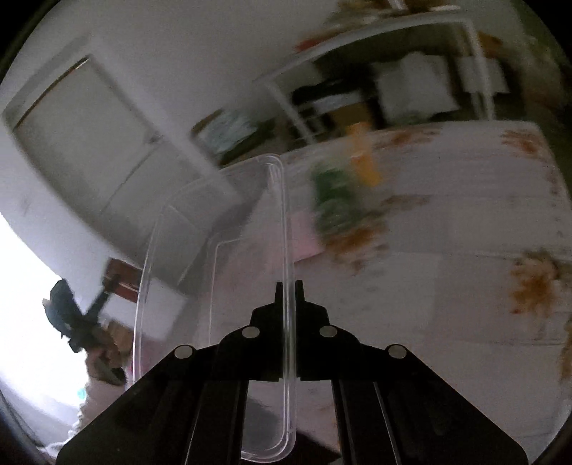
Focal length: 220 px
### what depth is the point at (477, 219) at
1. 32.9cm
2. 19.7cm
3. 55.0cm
2.

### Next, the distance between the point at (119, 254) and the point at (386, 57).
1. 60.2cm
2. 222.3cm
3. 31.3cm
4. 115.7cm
2.

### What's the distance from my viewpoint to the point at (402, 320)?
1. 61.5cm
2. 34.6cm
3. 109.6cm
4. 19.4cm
4.

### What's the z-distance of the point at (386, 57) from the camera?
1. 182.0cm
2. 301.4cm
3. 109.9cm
3.

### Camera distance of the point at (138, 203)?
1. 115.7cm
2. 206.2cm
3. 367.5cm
1.

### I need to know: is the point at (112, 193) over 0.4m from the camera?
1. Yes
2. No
1.

